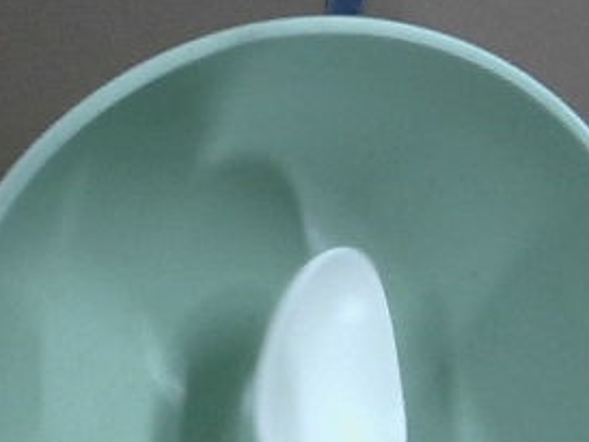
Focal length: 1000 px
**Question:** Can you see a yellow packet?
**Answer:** no

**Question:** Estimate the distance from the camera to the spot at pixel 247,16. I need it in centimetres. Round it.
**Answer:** ~21 cm

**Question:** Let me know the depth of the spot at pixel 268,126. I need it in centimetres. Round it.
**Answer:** ~20 cm

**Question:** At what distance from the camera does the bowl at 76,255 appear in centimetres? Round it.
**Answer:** ~19 cm

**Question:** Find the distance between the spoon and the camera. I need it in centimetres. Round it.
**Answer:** ~19 cm

